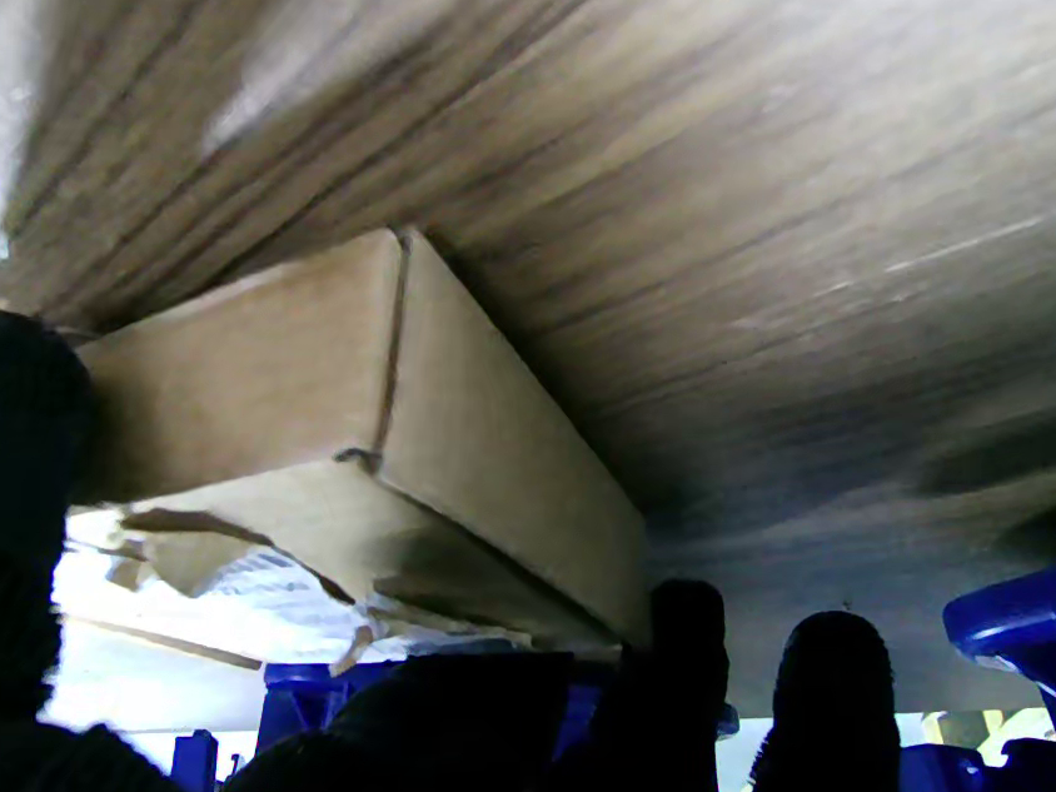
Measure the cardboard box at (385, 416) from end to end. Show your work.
Real span: about 8.2 cm
Edges: (92, 344), (607, 472)
Span in the image = sqrt((607 - 92)^2 + (472 - 344)^2) = 531 px
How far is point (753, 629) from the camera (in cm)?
21.3
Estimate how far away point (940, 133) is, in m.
0.069
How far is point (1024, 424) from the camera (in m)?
0.110
